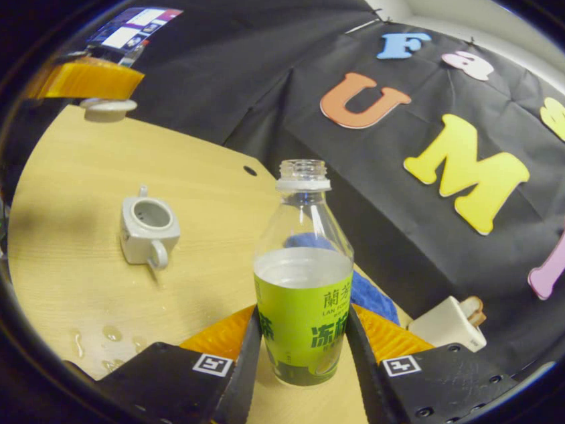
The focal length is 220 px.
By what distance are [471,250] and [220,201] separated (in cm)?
68.0

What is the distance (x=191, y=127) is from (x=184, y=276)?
886 mm

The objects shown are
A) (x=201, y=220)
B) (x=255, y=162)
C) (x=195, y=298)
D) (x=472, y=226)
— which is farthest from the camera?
(x=255, y=162)

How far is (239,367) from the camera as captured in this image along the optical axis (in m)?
0.067

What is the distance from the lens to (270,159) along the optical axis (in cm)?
87.3

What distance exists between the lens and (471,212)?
438 mm

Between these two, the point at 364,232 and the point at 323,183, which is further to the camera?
the point at 364,232

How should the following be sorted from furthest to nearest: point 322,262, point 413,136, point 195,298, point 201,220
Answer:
point 413,136 > point 201,220 > point 195,298 > point 322,262

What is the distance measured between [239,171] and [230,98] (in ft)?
1.609

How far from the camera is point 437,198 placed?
50.7 centimetres

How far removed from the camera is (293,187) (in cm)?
11.2

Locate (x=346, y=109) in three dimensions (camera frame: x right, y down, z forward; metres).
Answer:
(0.241, -0.464, 0.736)

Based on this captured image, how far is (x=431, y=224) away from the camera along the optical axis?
1.656ft

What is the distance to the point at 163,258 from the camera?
0.179 metres

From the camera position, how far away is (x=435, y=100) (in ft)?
1.806

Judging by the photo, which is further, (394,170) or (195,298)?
(394,170)

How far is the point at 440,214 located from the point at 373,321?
0.560 meters

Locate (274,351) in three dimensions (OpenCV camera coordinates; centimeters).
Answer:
(-0.9, 11.0, 12.0)

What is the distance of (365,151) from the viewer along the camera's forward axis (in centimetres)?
66.3

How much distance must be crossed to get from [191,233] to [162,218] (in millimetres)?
106

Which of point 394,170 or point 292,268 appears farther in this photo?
point 394,170

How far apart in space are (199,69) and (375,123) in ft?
2.570

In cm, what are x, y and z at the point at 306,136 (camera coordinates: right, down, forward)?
(8.8, -34.0, 80.0)
